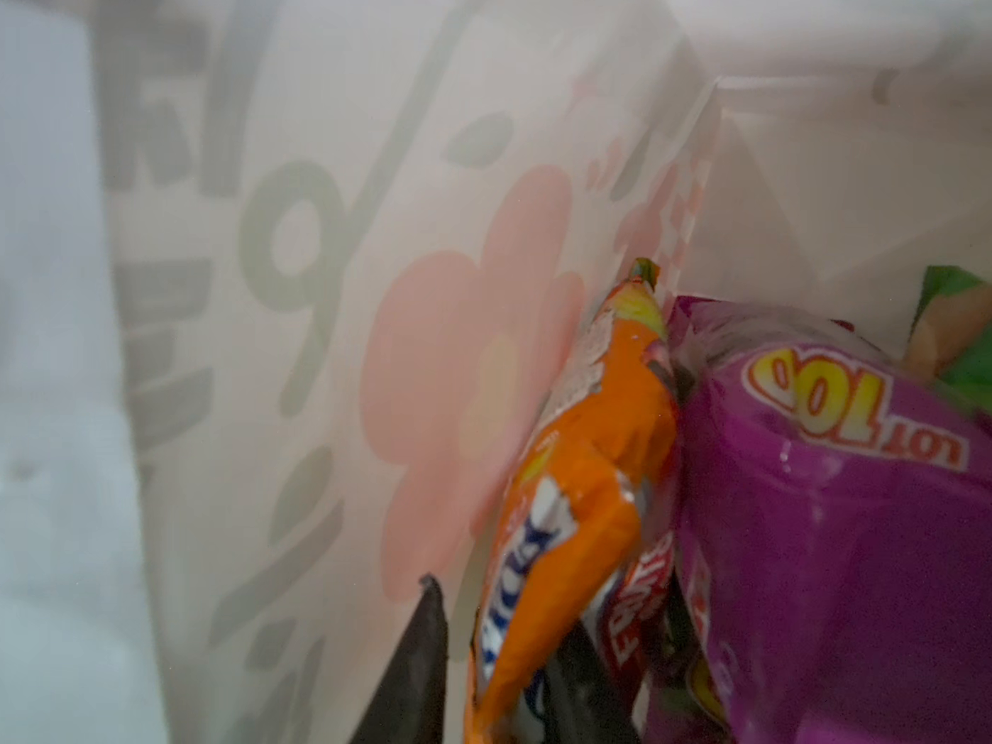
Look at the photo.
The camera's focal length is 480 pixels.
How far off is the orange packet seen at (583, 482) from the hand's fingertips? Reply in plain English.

Distance from the fingertips to the orange packet seen at (583, 482): 1.5 in.

